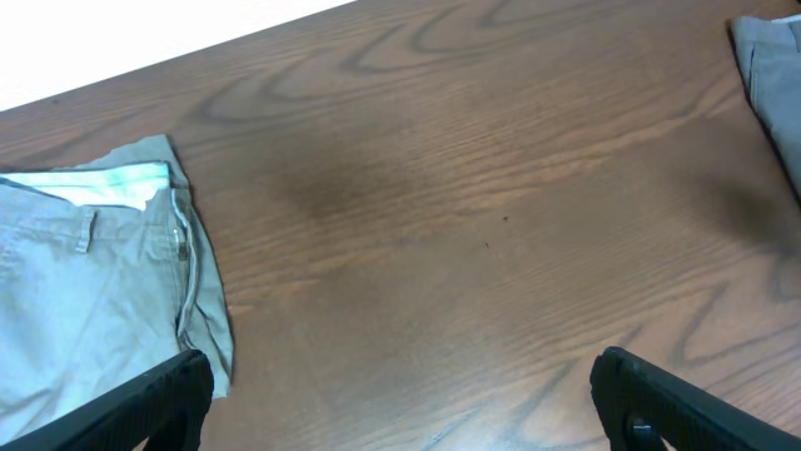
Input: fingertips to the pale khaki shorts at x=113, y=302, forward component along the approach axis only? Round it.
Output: Roughly 0.23m.
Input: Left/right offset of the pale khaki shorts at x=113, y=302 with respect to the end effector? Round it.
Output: 0.27m to the left.
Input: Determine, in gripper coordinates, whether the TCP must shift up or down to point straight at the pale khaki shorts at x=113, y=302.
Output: Down.
